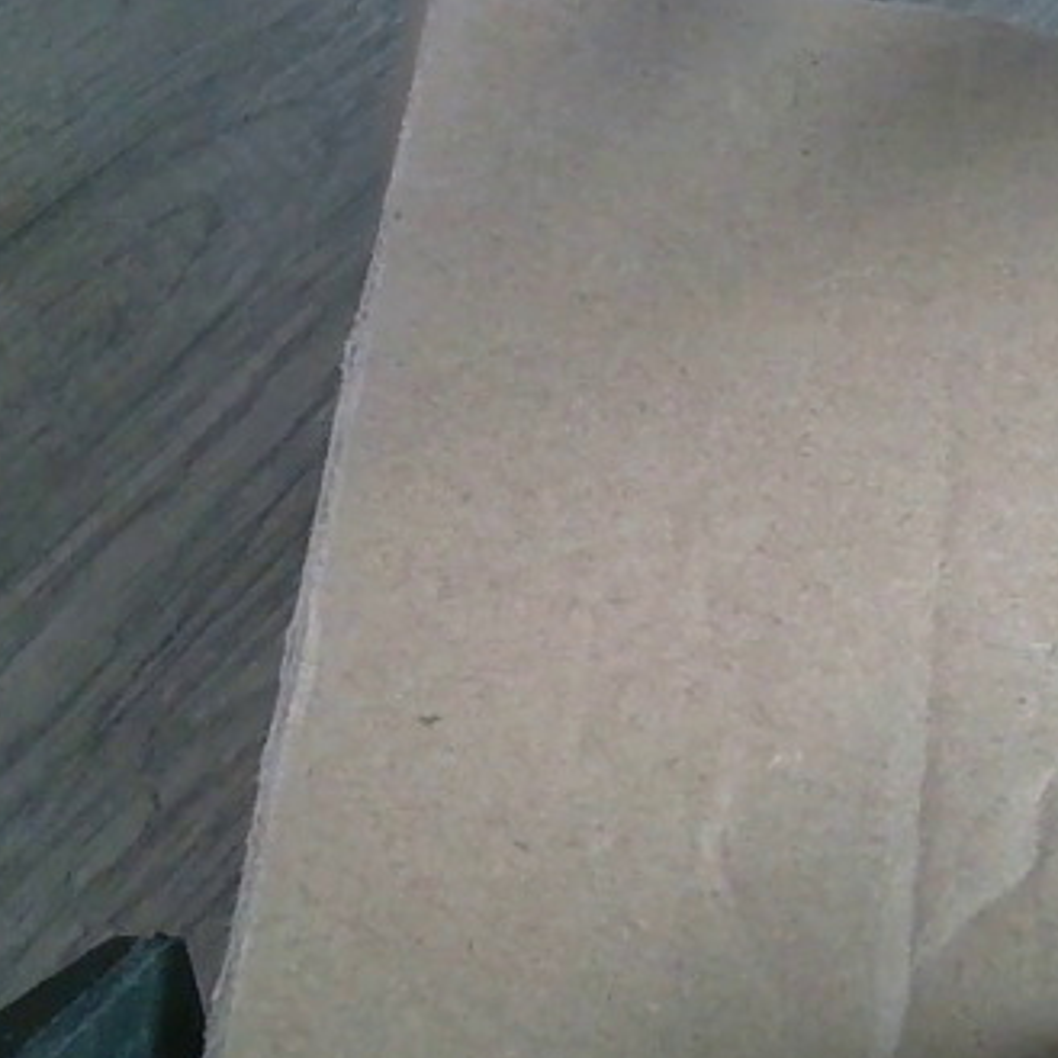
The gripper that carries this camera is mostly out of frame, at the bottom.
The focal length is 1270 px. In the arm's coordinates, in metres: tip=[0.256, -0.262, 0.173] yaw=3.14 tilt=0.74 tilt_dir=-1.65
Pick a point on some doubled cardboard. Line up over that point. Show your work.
Doubled cardboard: at (699, 940)
Spot straight below the gripper: (638, 1007)
Error right in the image: about 0.002 m
Error up in the image: about 0.005 m
Image right, in the arm's axes = (cos(yaw), sin(yaw)) = (cos(3.14), sin(3.14)) = (-1.000, 0.002)
Image up, in the arm's axes = (-sin(yaw), cos(yaw)) = (-0.002, -1.000)
Move = error right * image right + error up * image up = 0.002 * (-1.000, 0.002) + 0.005 * (-0.002, -1.000) = (-0.002, -0.005) m
Target = tip + move = (0.256, -0.262) + (-0.002, -0.005) = (0.254, -0.267) m
Length of the move = sqrt((-0.002)^2 + (-0.005)^2) = 0.005 m
Lined up before moving (within 0.02 m)? 0.005 < 0.02, so yes
